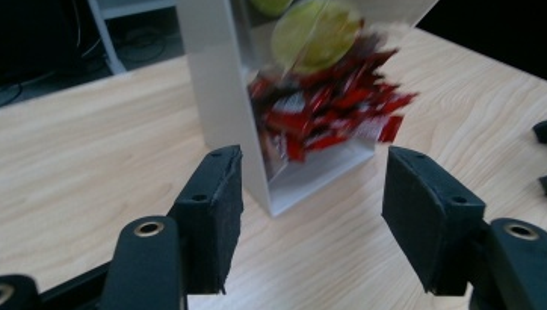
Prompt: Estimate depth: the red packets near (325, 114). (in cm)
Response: Approx. 22.2 centimeters.

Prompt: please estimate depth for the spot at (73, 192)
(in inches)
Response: Approx. 12.2 inches.

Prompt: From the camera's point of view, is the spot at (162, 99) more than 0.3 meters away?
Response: Yes.

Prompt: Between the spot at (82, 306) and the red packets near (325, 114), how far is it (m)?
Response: Approx. 0.184 meters.

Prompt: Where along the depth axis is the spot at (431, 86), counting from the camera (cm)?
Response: Approx. 44.5 centimeters.

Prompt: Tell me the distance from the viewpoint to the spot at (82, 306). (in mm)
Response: Approx. 61 millimeters.

